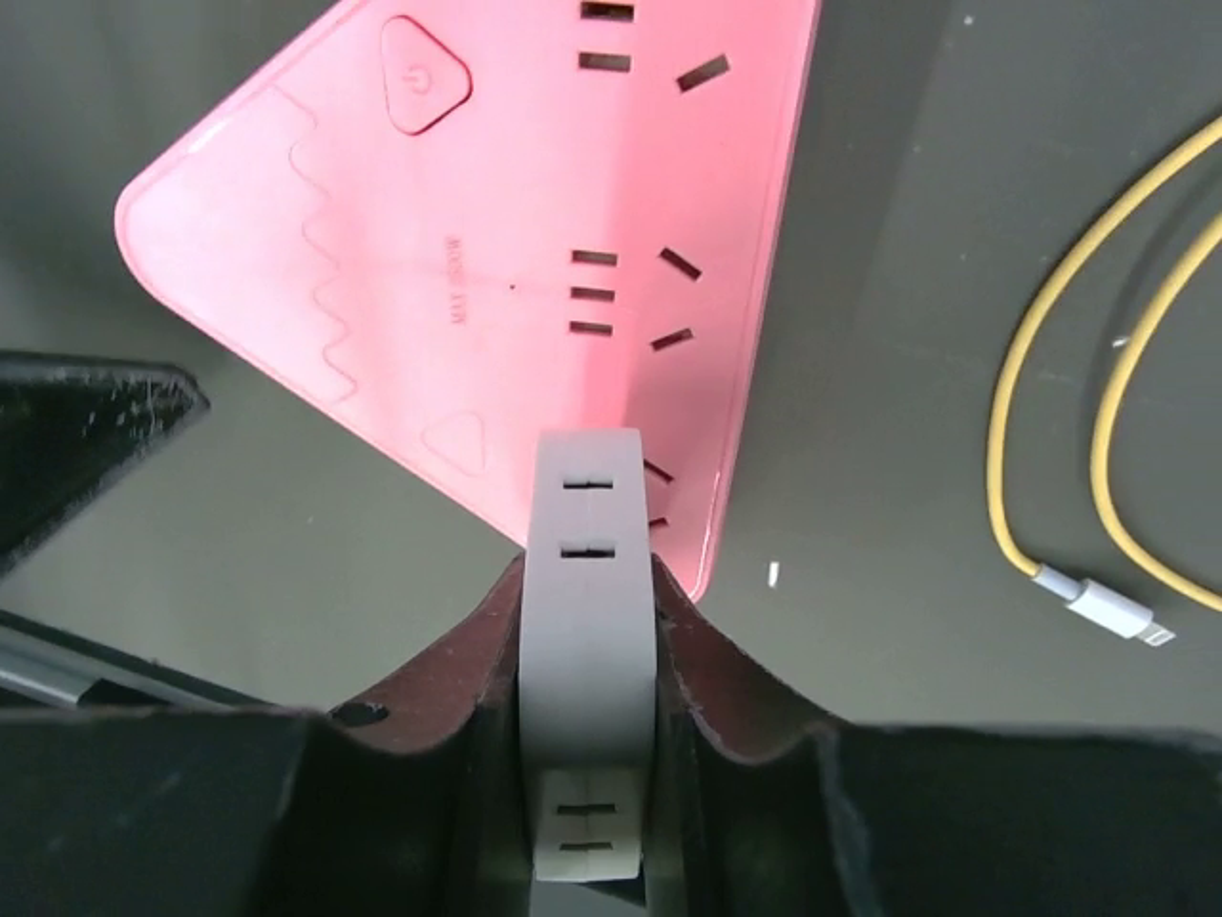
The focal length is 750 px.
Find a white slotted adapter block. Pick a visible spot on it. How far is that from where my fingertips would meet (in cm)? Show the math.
Where the fingertips would meet: pixel (592, 567), depth ≈ 14.9 cm
White slotted adapter block: pixel (589, 631), depth ≈ 9.5 cm
Ahead = object depth - fingertip depth = 9.5 - 14.9 = -5.4 cm
Right of the fingertips ≈ 0.1 cm
Down from the fingertips ≈ 0.1 cm
Straight-line distance = sqrt(ahead^2 + right^2 + down^2) = sqrt((-5.4)^2 + 0.1^2 + 0.1^2) = 5.4 cm
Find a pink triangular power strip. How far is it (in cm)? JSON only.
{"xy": [499, 209], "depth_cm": 12.2}
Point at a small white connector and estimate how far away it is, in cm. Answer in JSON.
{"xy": [1114, 612], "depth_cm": 16.3}
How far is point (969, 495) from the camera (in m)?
0.166
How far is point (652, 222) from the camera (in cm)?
12.1
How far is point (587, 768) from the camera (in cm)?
8.9
